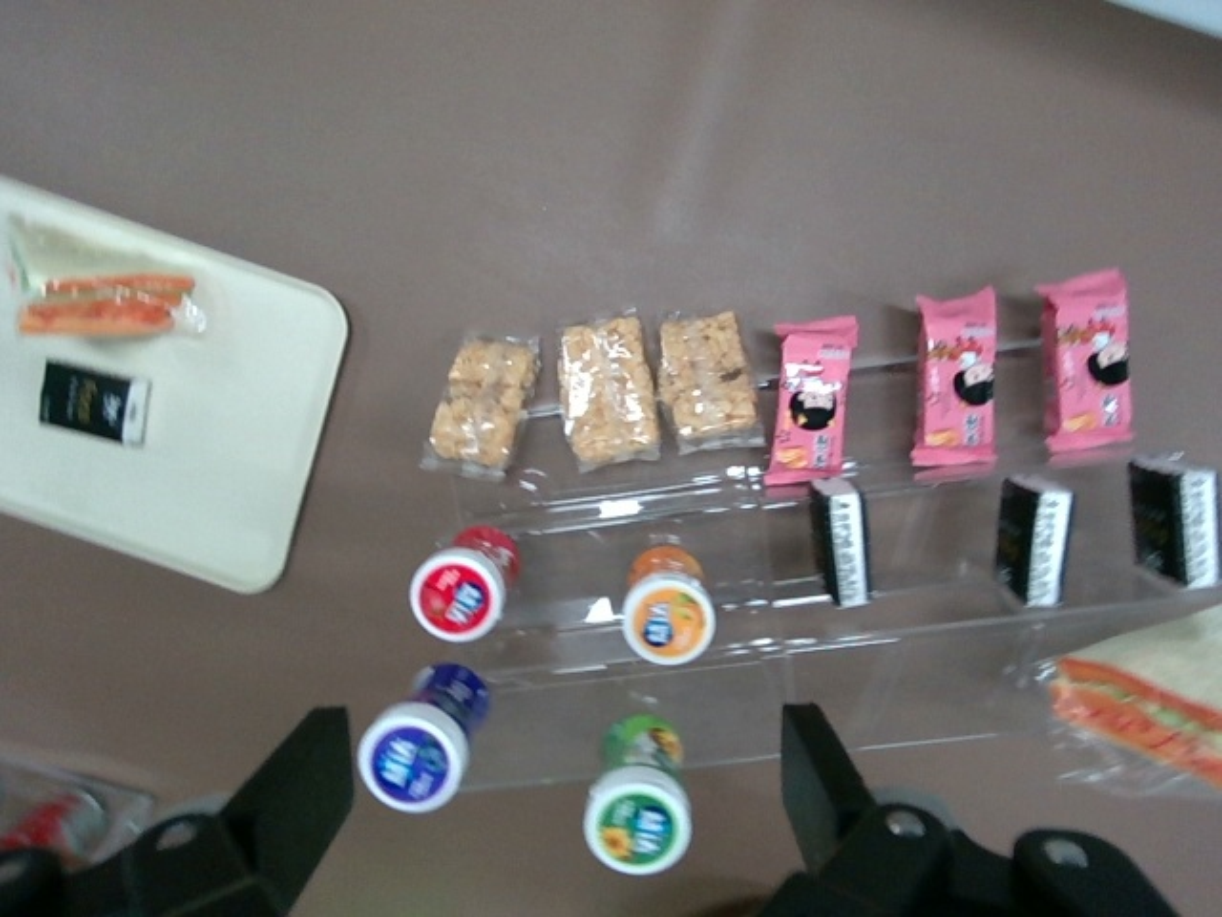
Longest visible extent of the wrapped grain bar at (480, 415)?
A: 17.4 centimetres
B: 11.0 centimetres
B
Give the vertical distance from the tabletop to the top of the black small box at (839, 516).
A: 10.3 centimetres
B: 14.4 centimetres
B
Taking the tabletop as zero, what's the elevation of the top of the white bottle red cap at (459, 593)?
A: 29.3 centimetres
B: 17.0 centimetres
B
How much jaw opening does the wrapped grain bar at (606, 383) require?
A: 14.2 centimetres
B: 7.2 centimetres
B
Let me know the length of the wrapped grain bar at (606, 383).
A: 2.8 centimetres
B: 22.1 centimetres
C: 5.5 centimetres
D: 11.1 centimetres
D
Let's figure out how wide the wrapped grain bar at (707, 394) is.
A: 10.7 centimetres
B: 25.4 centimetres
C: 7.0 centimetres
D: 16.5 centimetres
C
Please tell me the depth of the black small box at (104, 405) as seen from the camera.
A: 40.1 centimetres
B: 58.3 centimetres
B
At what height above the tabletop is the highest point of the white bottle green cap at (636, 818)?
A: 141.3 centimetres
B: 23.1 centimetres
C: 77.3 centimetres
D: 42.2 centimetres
B
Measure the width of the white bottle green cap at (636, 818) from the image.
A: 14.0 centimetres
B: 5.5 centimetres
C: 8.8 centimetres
B
